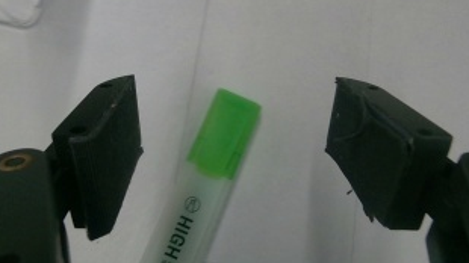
Input: How long is the green cap from one end to the other? (Unit: millimeters) Reply in plain English.
Output: 41 mm end to end.
Input: How wide should I open the fingers to get around the green cap? (Unit: millimeters) Reply in plain English.
Output: Roughly 23 mm.
Input: Range to the green cap? (Unit: millimeters) Reply in plain English.
Output: 157 mm, roughly.
